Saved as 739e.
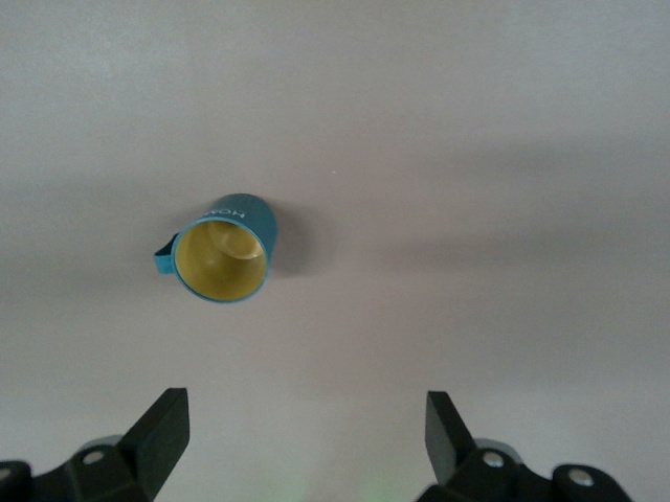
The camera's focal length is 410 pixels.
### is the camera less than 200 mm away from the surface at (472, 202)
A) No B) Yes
A

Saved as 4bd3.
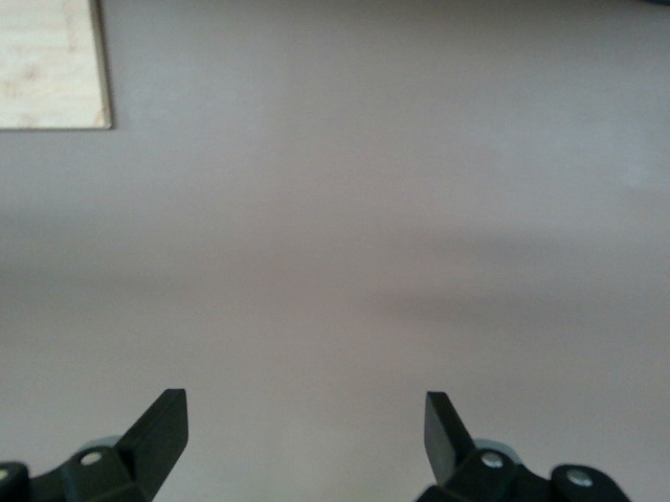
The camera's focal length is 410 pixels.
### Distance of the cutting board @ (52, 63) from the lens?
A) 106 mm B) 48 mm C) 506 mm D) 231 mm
C

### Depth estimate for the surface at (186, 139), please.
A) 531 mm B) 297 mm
A

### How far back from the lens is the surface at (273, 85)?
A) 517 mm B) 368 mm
A

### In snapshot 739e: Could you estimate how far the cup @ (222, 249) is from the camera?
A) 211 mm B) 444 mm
B

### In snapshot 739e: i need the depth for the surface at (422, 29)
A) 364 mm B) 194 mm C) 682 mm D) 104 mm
A

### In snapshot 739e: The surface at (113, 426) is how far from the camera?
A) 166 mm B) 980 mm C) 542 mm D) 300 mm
C

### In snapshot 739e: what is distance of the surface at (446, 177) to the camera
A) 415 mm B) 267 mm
A

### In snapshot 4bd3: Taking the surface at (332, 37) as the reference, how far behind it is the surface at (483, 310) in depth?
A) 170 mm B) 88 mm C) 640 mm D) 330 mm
B

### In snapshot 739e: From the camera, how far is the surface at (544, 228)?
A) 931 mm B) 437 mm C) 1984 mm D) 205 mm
B

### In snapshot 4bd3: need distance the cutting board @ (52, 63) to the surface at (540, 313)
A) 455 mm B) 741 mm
B

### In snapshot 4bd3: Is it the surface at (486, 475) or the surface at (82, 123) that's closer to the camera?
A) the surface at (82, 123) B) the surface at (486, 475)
B

